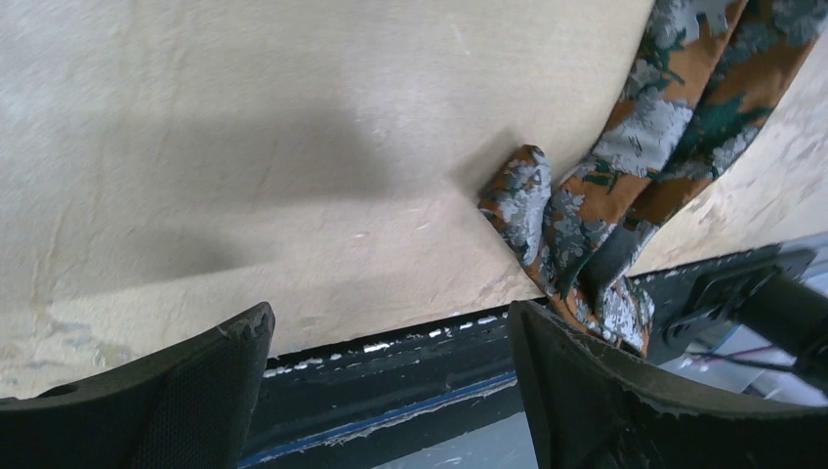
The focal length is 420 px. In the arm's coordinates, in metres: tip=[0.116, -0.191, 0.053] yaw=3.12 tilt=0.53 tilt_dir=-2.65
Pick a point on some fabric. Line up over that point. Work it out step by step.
Fabric: at (723, 49)
Spot straight below the gripper: (354, 244)
Offset right in the picture ≈ 0.155 m
Offset up in the picture ≈ 0.075 m
Picture right, in the arm's axes = (cos(yaw), sin(yaw)) = (cos(3.12), sin(3.12)) = (-1.000, 0.022)
Picture up, in the arm's axes = (-sin(yaw), cos(yaw)) = (-0.022, -1.000)
Move = offset right × picture right + offset up × picture up = 0.155 × (-1.000, 0.022) + 0.075 × (-0.022, -1.000) = (-0.157, -0.072) m
Goal = tip + move = (0.116, -0.191) + (-0.157, -0.072) = (-0.041, -0.263) m
Distance to move = √((-0.157)² + (-0.072)²) = 0.173 m
Lined up already (within 0.02 m)? 0.173 ≥ 0.02, so no
